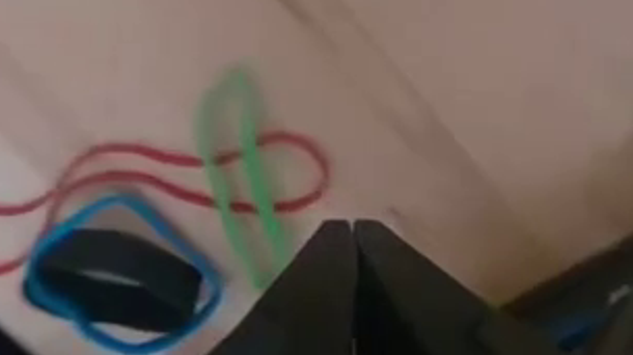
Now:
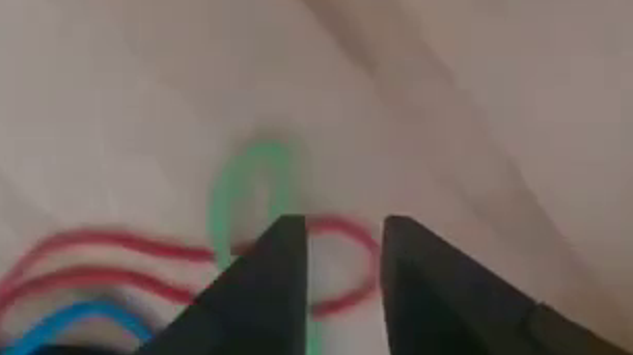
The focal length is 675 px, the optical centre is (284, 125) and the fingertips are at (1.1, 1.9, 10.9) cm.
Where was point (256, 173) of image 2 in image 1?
[228, 99]
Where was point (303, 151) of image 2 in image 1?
[261, 82]
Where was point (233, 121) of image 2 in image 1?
[210, 61]
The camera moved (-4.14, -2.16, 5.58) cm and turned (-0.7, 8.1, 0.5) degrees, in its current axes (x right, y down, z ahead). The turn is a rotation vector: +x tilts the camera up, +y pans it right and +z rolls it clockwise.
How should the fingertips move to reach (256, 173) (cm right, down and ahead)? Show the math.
Same point in image 1: (228, 99)
Lens distortion: small
Corrected for the turn = (228, 99) rotated by (0.7, -8.1, -0.5) degrees = (130, 91)
Parallax in x = 130 - 256 = -126 px
Pixels from centre = 130 - 284 = -154 px
Depth = (focal length × move right - pixels from centre × move ahead) / parallax = (675 × (-4.14) - (-154) × 5.58) / (-126) = (-2794.5 - (-859.32)) / (-126) = -1935.18 / (-126) = 15.4 cm
Right of the camera = (x - centre x) × depth / focal length = (256 - 284) × 15.4 / 675 = -0.6 cm
Down from the camera = (y - centre y) × depth / focal length = (173 - 125) × 15.4 / 675 = 1.1 cm
From the fingertips = (right, down, depth) - fingertips = (-0.6, 1.1, 15.4) - (1.1, 1.9, 10.9) = (-1.7, -0.8, 4.5) cm
Is that point where the fingertips would close? no
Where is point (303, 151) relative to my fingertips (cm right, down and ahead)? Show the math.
Same point in image 1: (261, 82)
Lens distortion: small
Corrected for the turn = (261, 82) rotated by (0.7, -8.1, -0.5) degrees = (164, 74)
Parallax in x = 164 - 303 = -139 px
Pixels from centre = 164 - 284 = -120 px
Depth = (focal length × move right - pixels from centre × move ahead) / parallax = (675 × (-4.14) - (-120) × 5.58) / (-139) = (-2794.5 - (-669.6)) / (-139) = -2124.9 / (-139) = 15.3 cm
Right of the camera = (x - centre x) × depth / focal length = (303 - 284) × 15.3 / 675 = 0.4 cm
Down from the camera = (y - centre y) × depth / focal length = (151 - 125) × 15.3 / 675 = 0.6 cm
From the fingertips = (right, down, depth) - fingertips = (0.4, 0.6, 15.3) - (1.1, 1.9, 10.9) = (-0.7, -1.3, 4.4) cm
Is that point where the fingertips would close? no
